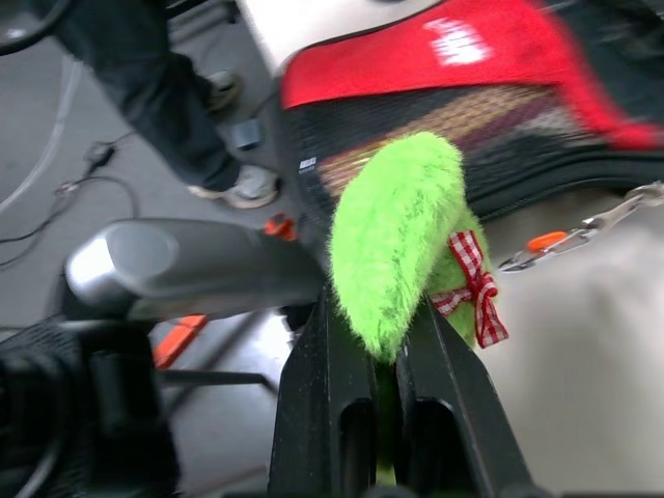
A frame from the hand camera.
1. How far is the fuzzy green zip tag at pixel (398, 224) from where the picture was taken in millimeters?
69 mm
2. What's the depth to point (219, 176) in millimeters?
1014 mm
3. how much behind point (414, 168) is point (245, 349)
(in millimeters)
916 mm
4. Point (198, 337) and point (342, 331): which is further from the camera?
point (198, 337)
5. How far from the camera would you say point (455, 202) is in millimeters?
76 mm
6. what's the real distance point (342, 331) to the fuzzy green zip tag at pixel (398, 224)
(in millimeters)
20 mm
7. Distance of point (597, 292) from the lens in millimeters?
165 mm
